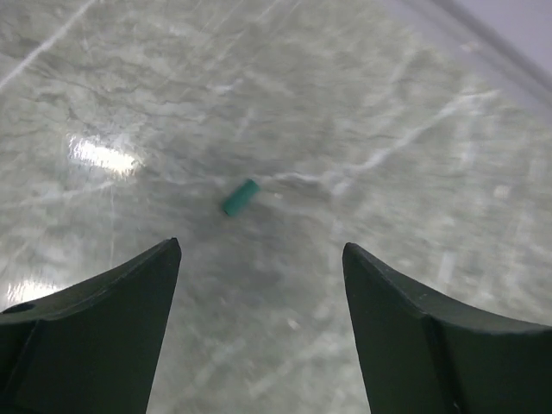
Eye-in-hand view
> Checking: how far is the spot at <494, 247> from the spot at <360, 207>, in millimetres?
~170 millimetres
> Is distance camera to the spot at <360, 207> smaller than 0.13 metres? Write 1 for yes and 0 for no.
0
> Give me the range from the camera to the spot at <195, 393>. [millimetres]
~257 millimetres
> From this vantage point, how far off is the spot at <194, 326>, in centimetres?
~25 centimetres
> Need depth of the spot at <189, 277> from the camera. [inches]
~10 inches
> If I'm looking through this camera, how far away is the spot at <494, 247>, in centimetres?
~35 centimetres
